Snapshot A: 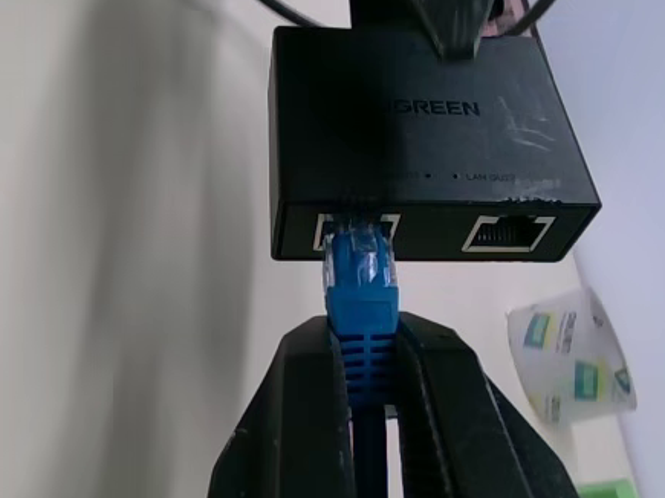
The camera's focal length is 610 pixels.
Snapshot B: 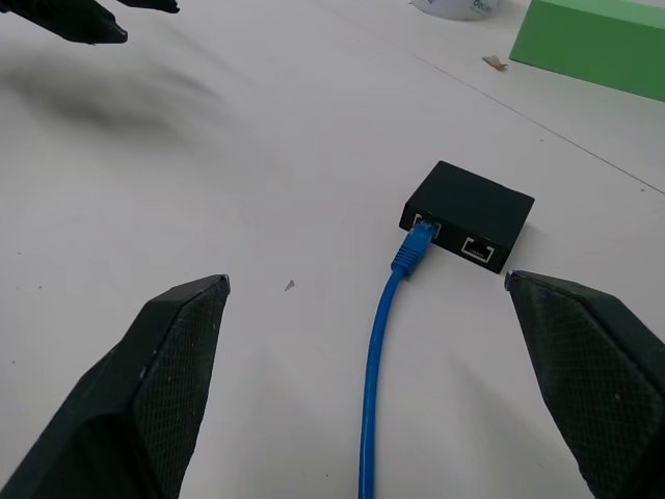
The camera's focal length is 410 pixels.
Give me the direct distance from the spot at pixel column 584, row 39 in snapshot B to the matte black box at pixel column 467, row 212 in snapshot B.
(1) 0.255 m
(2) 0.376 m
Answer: (1)
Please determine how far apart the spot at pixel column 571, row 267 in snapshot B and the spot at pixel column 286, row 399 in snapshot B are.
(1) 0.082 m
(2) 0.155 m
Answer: (2)
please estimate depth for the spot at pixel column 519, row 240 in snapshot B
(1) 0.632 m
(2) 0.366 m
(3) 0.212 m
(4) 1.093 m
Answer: (3)
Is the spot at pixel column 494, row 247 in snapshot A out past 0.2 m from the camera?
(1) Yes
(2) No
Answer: (2)
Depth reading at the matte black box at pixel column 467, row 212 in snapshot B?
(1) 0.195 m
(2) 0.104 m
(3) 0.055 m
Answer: (1)
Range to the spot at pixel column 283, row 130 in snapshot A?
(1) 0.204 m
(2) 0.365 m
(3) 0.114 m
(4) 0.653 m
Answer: (3)
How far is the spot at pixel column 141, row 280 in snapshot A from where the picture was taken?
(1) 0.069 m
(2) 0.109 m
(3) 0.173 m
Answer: (3)
